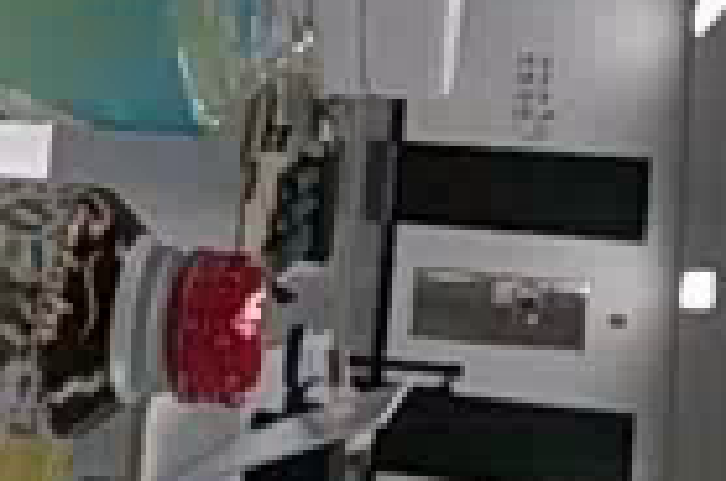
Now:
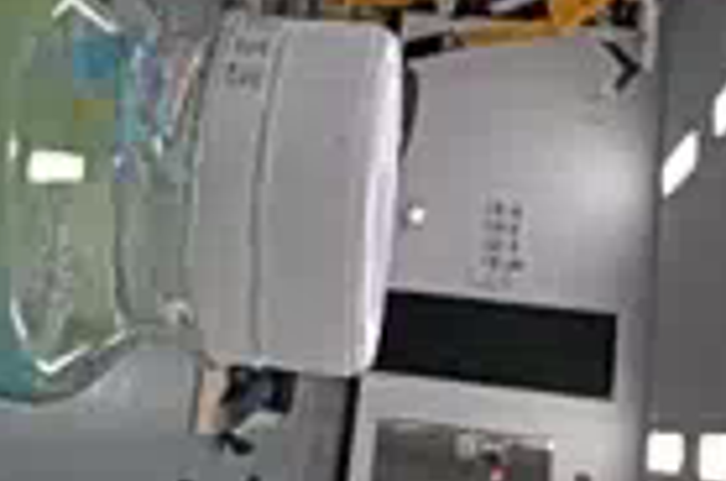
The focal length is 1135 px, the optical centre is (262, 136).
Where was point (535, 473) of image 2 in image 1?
[570, 316]
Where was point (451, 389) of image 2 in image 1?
[485, 237]
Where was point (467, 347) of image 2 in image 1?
[500, 196]
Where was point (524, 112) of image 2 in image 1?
out of view
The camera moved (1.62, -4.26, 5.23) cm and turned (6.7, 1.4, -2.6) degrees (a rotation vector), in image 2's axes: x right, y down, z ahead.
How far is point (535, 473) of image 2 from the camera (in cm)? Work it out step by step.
Match in image 1: (570, 316)
Lens distortion: small
With the camera's turn undone = (570, 316) rotated by (-6.7, -1.4, 2.6) degrees = (536, 467)
Disparity in y = 467 - 473 = -6 px, too small to triangulate
Depth by eye: about 737.7 cm
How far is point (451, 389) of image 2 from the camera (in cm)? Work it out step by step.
Match in image 1: (485, 237)
Lens distortion: small
With the camera's turn undone = (485, 237) rotated by (-6.7, -1.4, 2.6) degrees = (452, 382)
Disparity in y = 382 - 389 = -7 px, too small to triangulate
Depth by eye: about 751.8 cm
